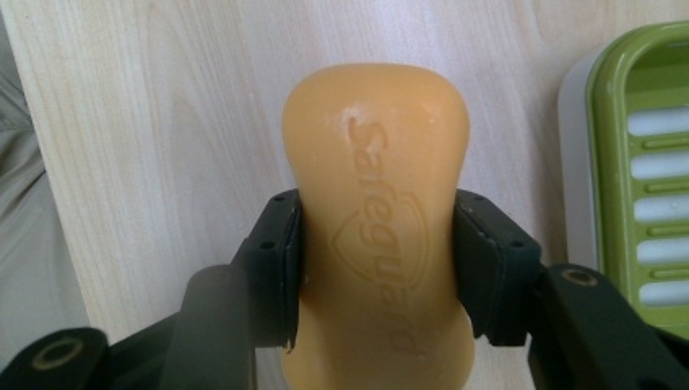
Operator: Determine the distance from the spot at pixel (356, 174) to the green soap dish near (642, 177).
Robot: About 5.2 in
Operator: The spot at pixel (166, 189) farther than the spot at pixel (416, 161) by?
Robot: About 3.4 in
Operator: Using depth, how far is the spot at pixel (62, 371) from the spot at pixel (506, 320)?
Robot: About 3.0 in
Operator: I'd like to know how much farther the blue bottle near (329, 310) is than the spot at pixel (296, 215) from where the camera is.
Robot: Can't see any blue bottle
